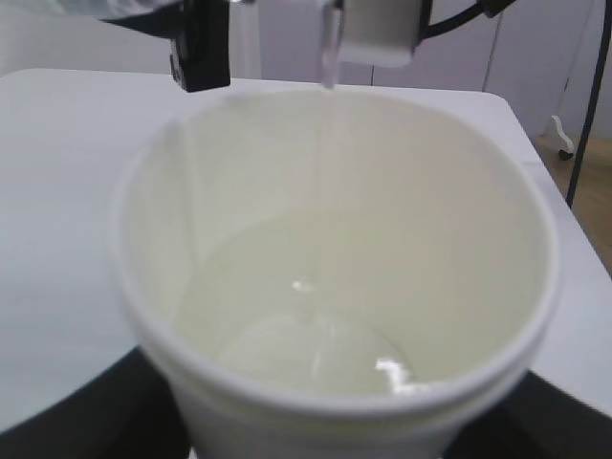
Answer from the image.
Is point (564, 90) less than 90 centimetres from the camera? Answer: no
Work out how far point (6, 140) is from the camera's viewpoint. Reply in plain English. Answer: Looks like 49.9 centimetres.
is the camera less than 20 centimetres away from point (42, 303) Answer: no
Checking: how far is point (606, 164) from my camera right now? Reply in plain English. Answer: The camera is 187.1 centimetres from point (606, 164).
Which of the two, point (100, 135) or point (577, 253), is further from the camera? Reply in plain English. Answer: Point (100, 135) is the farther one.
